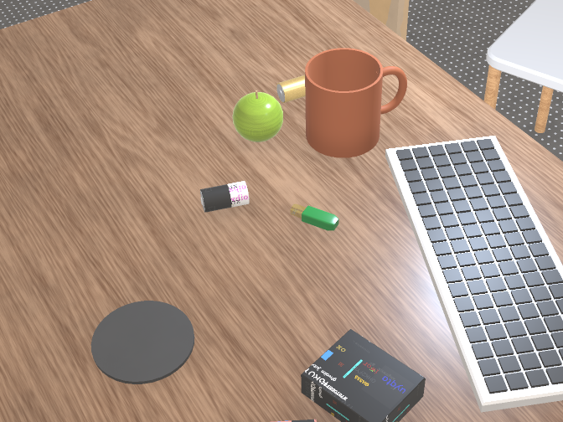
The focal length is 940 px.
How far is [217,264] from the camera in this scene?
97.5 centimetres

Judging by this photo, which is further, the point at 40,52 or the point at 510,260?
the point at 40,52

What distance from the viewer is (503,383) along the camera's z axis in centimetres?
83.6

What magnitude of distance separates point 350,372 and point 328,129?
33.3 cm

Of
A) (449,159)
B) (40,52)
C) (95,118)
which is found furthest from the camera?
(40,52)

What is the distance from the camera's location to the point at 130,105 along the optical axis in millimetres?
1180

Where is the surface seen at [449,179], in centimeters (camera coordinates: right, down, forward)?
(18.4, -3.5, 103.5)

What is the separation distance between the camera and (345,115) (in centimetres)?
105.0

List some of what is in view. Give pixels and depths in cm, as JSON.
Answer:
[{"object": "box", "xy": [362, 382], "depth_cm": 82.6}, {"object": "mug", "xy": [347, 112], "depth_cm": 104.8}, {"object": "plug", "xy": [315, 217], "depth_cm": 100.5}, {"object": "keyboard", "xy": [498, 278], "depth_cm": 92.7}]

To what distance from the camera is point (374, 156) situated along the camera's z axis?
1.094m

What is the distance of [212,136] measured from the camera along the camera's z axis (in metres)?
1.130

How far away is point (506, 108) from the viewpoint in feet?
8.657

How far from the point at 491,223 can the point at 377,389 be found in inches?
10.08

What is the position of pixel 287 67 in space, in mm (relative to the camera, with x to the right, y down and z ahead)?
(8, -188, 1230)

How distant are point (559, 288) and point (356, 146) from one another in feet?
0.952

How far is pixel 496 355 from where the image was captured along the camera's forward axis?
0.861 metres

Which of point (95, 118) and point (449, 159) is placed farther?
point (95, 118)

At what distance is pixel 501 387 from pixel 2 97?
0.729 meters
